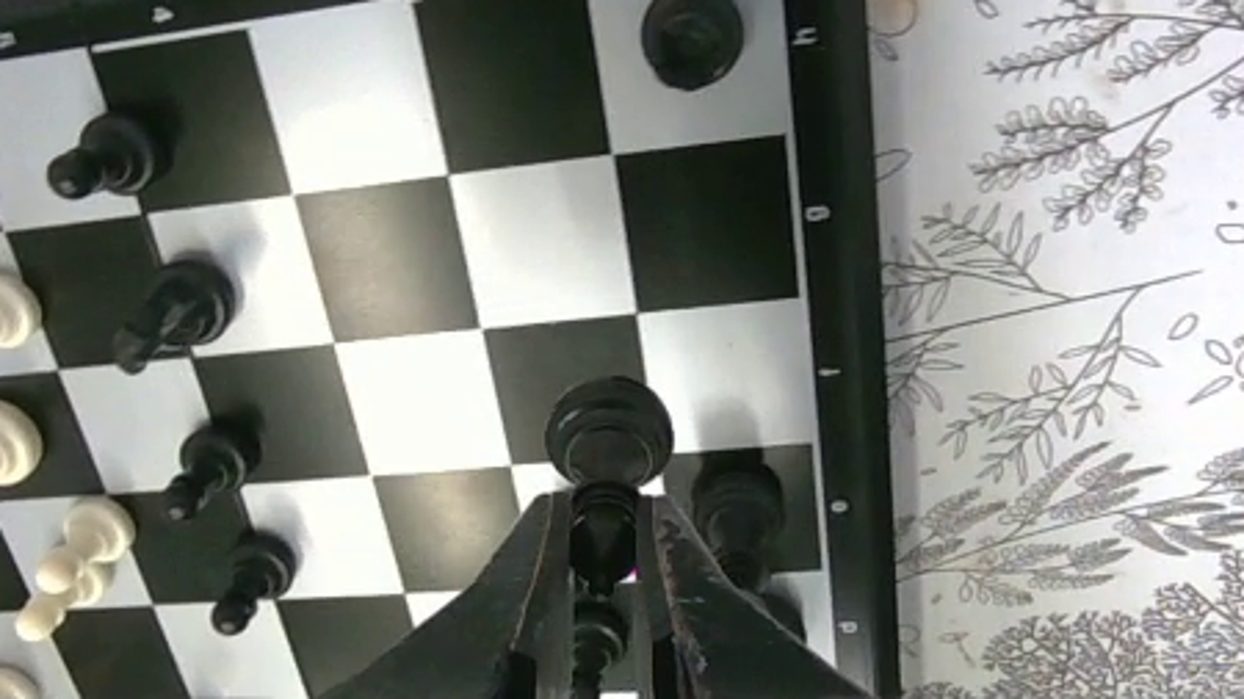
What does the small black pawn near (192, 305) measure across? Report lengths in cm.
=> 1.5 cm
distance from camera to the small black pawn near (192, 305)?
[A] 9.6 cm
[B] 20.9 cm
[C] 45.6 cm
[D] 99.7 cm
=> [B]
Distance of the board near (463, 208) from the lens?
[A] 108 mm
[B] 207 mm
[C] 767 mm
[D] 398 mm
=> [B]
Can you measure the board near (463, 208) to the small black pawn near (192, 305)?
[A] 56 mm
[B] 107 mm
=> [A]
